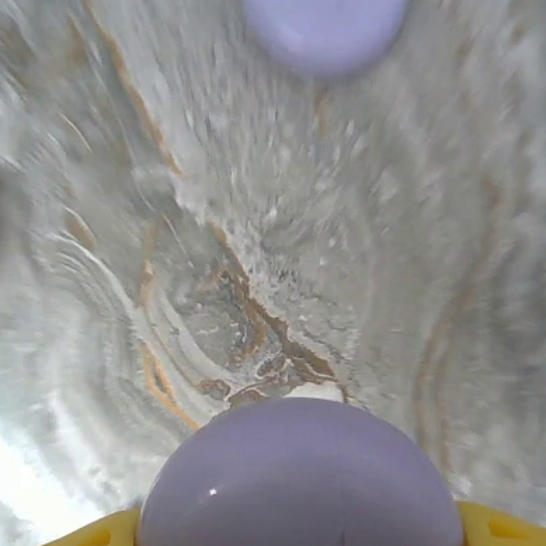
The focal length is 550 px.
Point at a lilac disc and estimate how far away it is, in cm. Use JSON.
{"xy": [323, 35], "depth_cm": 15.5}
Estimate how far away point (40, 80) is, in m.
0.167
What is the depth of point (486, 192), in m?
0.179
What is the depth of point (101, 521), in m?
0.086
